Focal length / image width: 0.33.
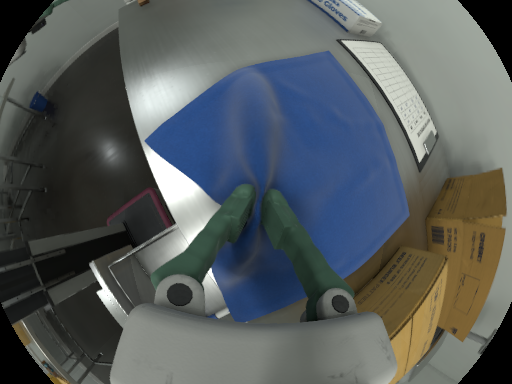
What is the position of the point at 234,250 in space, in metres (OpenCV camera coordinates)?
(-0.017, 0.046, 0.126)

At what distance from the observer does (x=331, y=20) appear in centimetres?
22.3

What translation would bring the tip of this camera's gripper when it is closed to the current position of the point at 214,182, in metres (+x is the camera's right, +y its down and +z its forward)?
(-0.042, -0.017, 0.027)

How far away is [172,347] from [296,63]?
29.0 cm

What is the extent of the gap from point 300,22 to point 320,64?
0.472 ft

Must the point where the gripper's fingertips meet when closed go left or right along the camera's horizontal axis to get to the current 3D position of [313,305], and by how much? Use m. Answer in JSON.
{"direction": "right", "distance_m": 0.025}

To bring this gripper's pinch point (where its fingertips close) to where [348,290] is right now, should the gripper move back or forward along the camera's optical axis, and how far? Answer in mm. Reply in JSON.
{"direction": "back", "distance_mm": 72}

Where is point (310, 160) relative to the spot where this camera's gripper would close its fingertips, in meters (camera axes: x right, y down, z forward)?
(0.060, -0.043, 0.042)

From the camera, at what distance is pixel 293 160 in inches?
6.78

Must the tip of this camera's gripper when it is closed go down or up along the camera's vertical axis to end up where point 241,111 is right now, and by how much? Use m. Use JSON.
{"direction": "up", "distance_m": 0.086}

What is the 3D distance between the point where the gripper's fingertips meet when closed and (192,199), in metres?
0.076

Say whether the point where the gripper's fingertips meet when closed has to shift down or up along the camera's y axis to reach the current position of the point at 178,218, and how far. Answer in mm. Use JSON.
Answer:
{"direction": "down", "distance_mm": 20}

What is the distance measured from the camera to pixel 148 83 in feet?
0.544

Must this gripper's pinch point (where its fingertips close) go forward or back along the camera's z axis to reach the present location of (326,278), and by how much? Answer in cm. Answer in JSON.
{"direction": "back", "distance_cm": 6.7}

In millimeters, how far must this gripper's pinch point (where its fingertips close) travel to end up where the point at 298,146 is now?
88

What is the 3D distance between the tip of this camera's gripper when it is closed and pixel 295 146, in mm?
85

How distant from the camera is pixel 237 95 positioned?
0.161m

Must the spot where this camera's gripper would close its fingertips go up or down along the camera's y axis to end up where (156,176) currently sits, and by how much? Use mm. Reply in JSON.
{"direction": "up", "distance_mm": 25}

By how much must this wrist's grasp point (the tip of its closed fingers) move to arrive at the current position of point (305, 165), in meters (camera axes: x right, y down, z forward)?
(0.052, -0.037, 0.038)

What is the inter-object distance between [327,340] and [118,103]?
1.738 metres
